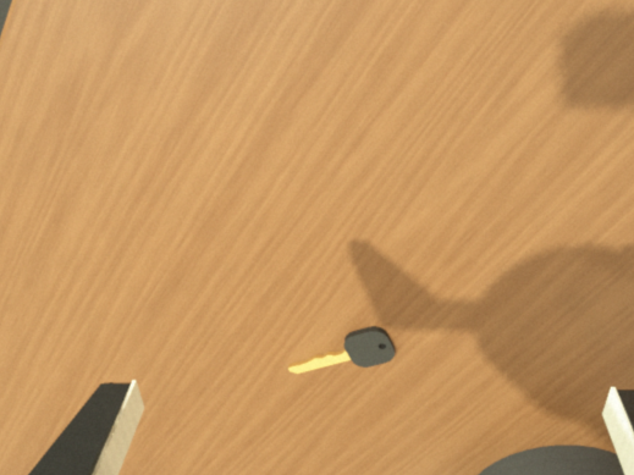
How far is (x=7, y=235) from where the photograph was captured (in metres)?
0.29

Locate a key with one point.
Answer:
(354,351)

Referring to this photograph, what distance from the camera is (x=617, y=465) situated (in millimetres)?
330

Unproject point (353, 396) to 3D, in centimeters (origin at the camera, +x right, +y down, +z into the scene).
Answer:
(2.0, 8.6, 33.1)

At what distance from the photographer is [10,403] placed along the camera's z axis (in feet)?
1.19

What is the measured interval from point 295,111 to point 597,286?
159 millimetres

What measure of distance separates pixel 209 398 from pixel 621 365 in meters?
0.22

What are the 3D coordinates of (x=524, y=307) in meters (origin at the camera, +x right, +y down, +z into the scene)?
(0.099, 0.033, 0.283)

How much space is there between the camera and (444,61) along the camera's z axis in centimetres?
22.0

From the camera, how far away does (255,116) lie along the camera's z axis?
0.24 meters

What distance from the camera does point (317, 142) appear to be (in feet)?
0.80

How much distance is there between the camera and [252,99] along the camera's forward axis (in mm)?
237

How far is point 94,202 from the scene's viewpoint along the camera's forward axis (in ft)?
0.90

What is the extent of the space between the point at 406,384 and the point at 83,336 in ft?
0.56
